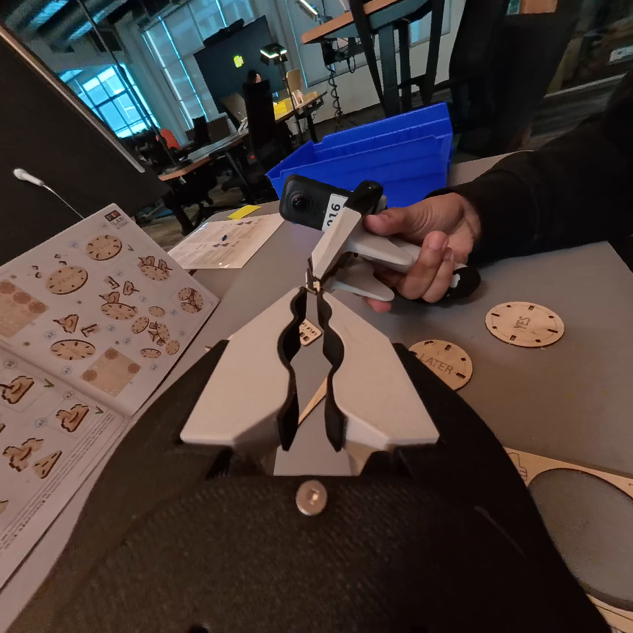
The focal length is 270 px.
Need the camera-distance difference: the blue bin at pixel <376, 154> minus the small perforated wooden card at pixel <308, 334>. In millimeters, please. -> ~95 mm
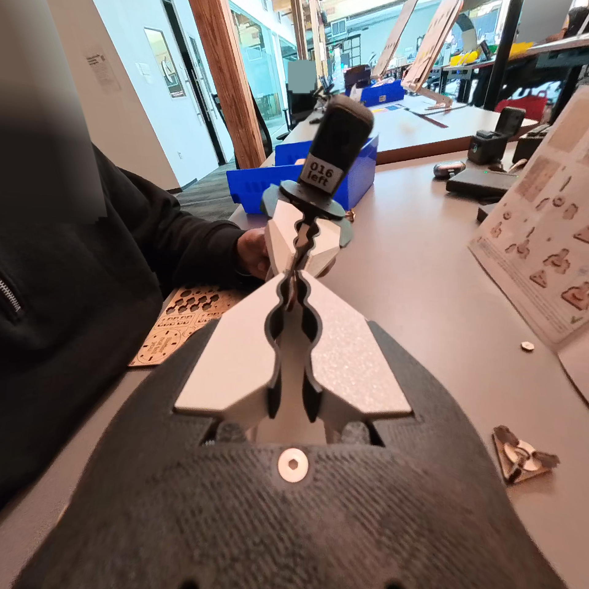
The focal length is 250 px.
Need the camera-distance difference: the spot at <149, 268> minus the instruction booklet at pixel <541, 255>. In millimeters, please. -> ~140 mm
